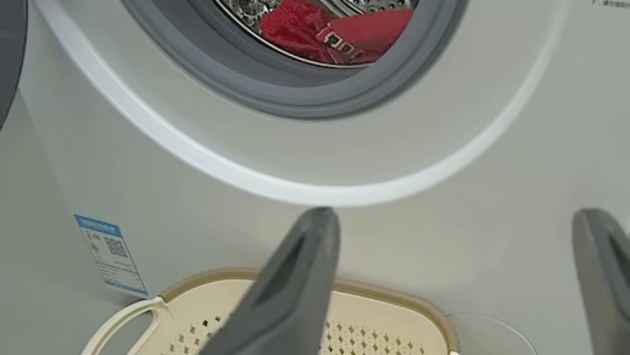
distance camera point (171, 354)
It's roughly 22.2 in from the lens.
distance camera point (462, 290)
It's roughly 19.2 in from the lens.
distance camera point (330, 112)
It's roughly 18.5 in from the lens.
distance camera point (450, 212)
It's roughly 17.6 in from the lens.
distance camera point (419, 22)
It's roughly 15.5 in from the lens.
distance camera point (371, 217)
It's roughly 19.2 in from the lens.
